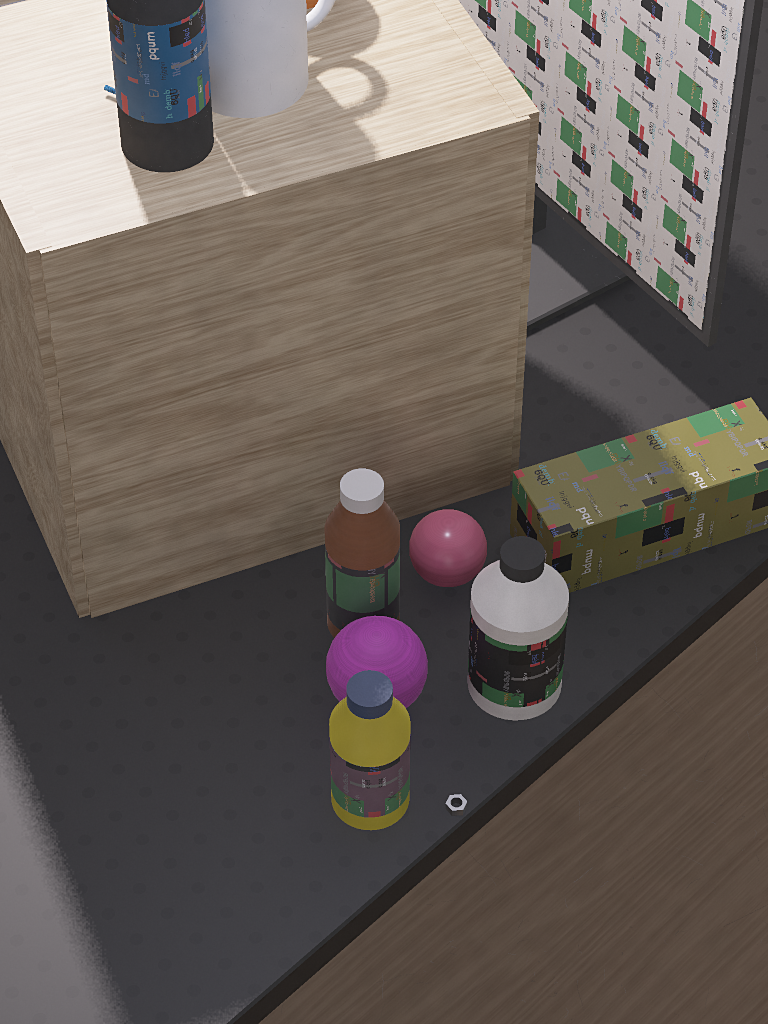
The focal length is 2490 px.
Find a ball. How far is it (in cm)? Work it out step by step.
Pixel: (379, 654)
Edges: (327, 655), (427, 664)
Size in the image = sqrt((427 - 327)^2 + (664 - 655)^2) = 100 px
Real size ≈ 6.9 cm
Distance = focal length * real size / size in the image = 2490 * 6.9 / 100 = 171.8 cm
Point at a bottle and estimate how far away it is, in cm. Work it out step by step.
Pixel: (370, 753)
Edges: (330, 750), (409, 750)
Size in the image = 409 - 330 = 79 px
Real size ≈ 5.2 cm
Distance = focal length * real size / size in the image = 2490 * 5.2 / 79 = 163.9 cm
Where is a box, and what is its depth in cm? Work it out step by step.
Pixel: (647, 495)
Edges: (626, 436), (664, 560)
Size in the image = sqrt((664 - 626)^2 + (560 - 436)^2) = 130 px
Real size ≈ 9.6 cm
Distance = focal length * real size / size in the image = 2490 * 9.6 / 130 = 183.9 cm
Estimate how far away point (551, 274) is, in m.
2.027
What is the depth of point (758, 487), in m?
1.813
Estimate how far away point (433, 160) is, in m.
1.613
